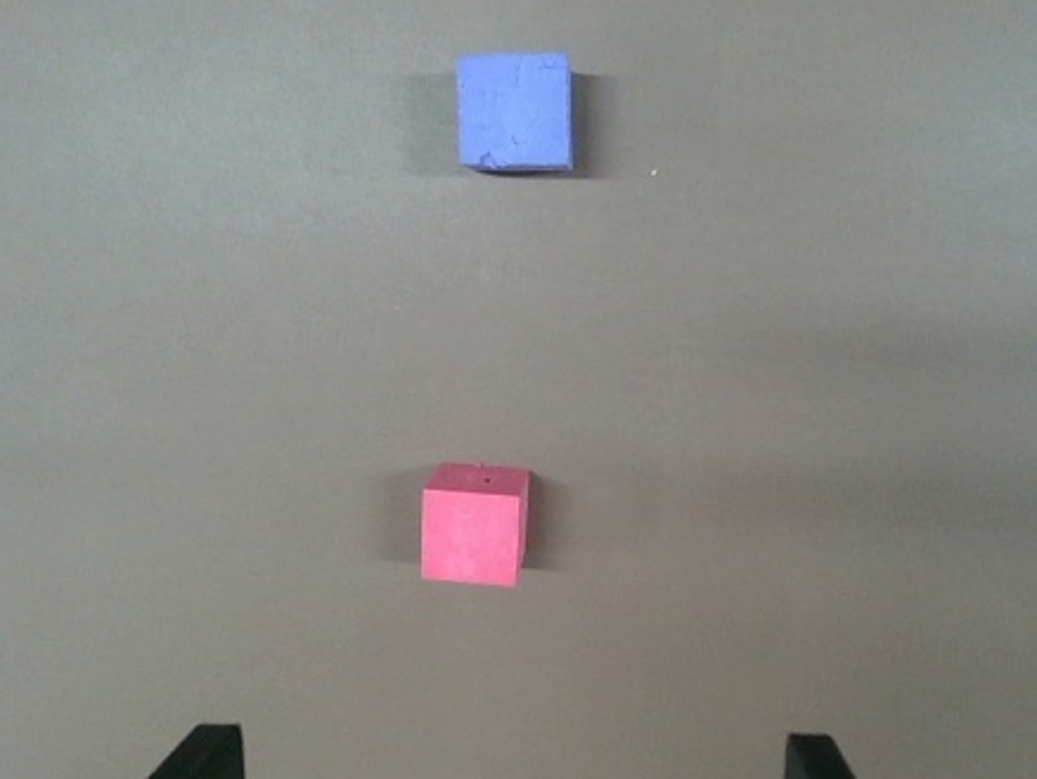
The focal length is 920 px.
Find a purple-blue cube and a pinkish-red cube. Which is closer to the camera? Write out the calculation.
Purple-blue cube: pixel (514, 112), depth: about 50.7 cm
Pinkish-red cube: pixel (474, 526), depth: about 56.2 cm
Comparison: 50.7 < 56.2
Closer to the camera: purple-blue cube
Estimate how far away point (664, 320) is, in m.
0.587
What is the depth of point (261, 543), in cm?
63.1
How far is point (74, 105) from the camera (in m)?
0.570
